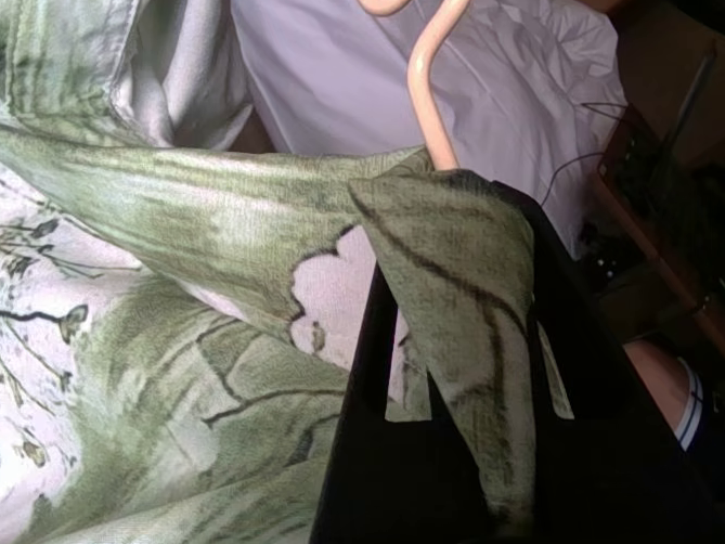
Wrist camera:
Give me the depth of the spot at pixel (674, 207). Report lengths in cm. The spot at pixel (674, 207) lies at roughly 103.4 centimetres from the camera.
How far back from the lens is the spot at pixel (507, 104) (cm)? Seen from the camera, the spot at pixel (507, 104) lies at a depth of 113.0 centimetres.
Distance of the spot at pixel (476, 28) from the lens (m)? The spot at pixel (476, 28) lies at roughly 1.207 metres from the camera.
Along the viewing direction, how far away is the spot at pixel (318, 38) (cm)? The spot at pixel (318, 38) has a depth from the camera of 104.9 centimetres.
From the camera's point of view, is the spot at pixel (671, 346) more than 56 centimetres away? Yes
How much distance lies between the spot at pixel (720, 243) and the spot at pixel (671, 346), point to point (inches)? A string stretched from the spot at pixel (720, 243) to the spot at pixel (671, 346) would measure 7.6 inches.
